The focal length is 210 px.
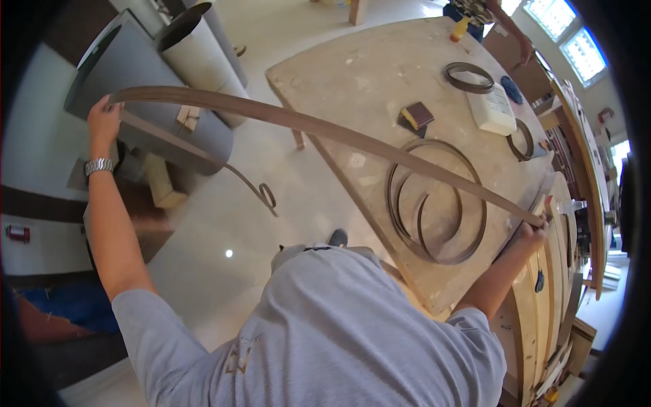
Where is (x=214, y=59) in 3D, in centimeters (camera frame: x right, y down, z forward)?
(-54.8, -77.3, 80.1)

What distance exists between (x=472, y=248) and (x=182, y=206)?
166.4cm

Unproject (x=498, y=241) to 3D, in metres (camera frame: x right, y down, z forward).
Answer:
(0.639, 0.127, 0.526)

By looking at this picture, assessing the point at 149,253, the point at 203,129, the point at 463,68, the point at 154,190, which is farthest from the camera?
the point at 149,253

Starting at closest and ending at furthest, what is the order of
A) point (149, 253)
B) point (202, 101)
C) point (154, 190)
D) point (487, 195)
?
1. point (202, 101)
2. point (487, 195)
3. point (154, 190)
4. point (149, 253)

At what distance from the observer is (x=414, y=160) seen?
0.915 feet

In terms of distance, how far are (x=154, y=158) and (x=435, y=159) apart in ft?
5.311

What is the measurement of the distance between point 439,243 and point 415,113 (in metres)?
0.423

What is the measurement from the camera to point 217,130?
1.137m

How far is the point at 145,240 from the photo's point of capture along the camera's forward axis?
1.243 meters

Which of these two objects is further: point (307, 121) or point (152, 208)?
point (152, 208)

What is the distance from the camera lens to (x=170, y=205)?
4.126ft

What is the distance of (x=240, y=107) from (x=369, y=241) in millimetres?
1290

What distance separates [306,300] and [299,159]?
1.207 meters

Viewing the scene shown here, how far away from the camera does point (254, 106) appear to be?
21.8 centimetres

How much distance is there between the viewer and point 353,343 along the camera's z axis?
19.6 cm

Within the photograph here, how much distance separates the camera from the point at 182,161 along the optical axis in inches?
46.80

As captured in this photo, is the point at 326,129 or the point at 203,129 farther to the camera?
the point at 203,129

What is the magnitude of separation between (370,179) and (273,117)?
416 mm

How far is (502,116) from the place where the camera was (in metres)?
0.522

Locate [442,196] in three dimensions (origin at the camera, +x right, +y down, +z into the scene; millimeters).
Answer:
(384, -26, 566)

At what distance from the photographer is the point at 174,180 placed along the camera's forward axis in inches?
48.18

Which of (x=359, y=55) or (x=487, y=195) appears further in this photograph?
(x=359, y=55)
